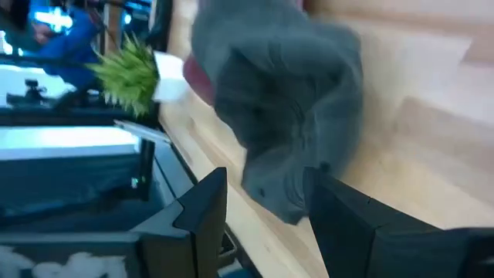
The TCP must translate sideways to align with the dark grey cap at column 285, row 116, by 0.031 metres right.
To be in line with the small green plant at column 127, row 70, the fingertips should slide 0.214 metres left.
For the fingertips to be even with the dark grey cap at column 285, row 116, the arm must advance 0.159 metres.
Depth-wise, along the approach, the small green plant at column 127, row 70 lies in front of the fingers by 0.346 metres.
